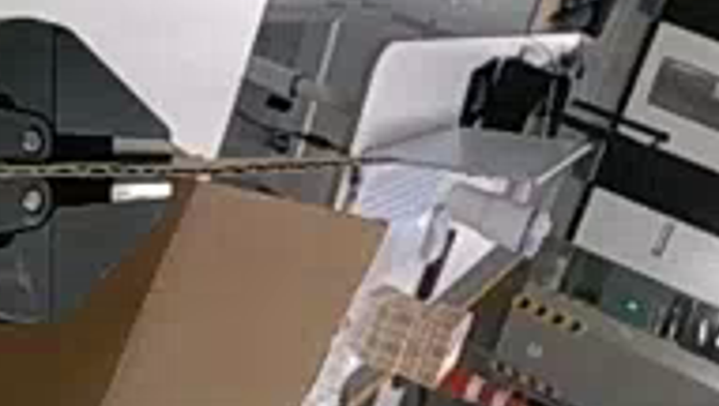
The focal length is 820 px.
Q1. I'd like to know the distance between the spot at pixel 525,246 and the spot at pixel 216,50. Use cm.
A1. 108.9 cm

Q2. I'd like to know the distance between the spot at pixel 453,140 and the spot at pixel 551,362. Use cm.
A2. 763.9 cm

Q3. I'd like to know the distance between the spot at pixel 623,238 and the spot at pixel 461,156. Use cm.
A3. 995.1 cm

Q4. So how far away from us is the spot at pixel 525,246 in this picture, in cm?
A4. 151.1 cm

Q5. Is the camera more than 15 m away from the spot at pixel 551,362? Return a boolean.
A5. False

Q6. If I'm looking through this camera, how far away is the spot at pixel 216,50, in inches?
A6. 20.1 in

